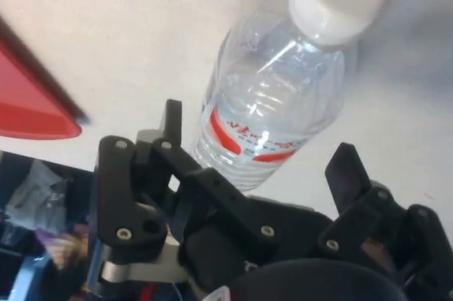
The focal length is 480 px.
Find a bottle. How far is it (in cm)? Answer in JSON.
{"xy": [275, 94], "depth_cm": 20.8}
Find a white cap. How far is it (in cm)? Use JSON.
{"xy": [332, 23], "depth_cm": 16.9}
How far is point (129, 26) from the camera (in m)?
0.298
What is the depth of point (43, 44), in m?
0.357
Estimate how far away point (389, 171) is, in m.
0.406
